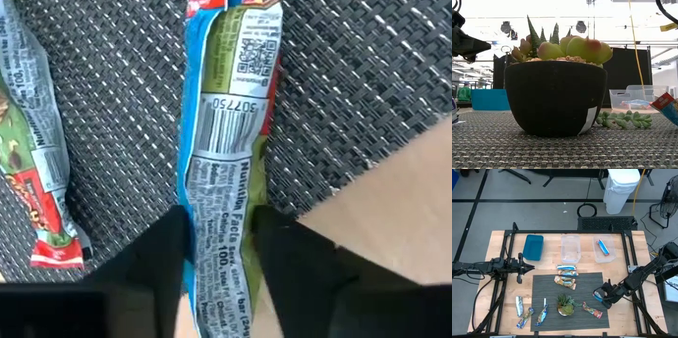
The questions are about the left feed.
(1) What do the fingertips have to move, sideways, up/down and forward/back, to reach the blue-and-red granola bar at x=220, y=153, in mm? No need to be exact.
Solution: left by 2, up by 26, back by 8
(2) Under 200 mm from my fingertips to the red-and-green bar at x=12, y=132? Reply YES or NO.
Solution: YES.
